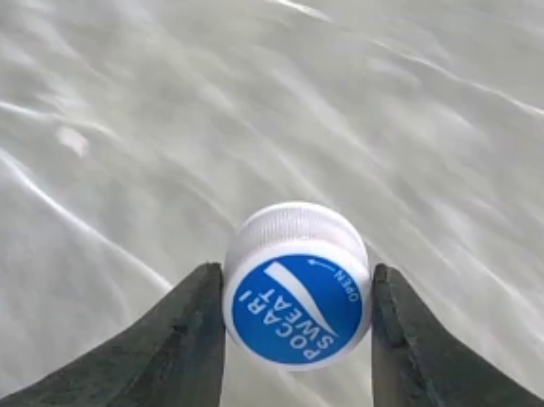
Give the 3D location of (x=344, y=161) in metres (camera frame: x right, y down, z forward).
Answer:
(0.033, -0.019, 0.340)

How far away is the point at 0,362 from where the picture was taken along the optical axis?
1.084 feet

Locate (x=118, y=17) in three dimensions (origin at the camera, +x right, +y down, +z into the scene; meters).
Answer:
(-0.062, -0.075, 0.304)

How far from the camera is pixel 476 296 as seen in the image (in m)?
0.373

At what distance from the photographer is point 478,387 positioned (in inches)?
3.34

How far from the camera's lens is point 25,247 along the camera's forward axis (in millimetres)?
320

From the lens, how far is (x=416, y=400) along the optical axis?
0.268 feet

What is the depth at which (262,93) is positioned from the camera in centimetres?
32.4

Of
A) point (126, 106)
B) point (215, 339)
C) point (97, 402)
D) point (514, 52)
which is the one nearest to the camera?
point (97, 402)

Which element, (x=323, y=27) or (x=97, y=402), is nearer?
(x=97, y=402)

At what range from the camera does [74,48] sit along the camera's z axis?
11.96 inches

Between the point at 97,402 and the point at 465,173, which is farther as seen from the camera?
the point at 465,173

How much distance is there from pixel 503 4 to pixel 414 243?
0.392ft

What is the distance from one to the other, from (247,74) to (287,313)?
0.644 ft

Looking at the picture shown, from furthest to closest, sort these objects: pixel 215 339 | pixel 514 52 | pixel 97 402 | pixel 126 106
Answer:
pixel 514 52 → pixel 126 106 → pixel 215 339 → pixel 97 402

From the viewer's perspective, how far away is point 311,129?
13.11 inches

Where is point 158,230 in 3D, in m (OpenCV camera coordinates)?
(-0.049, 0.011, 0.330)

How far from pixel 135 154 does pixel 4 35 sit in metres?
0.069

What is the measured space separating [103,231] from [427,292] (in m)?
0.158

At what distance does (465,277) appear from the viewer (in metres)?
0.368

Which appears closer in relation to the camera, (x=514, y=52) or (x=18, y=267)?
(x=18, y=267)

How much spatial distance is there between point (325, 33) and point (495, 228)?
0.428 feet

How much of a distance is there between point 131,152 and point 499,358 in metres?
0.217
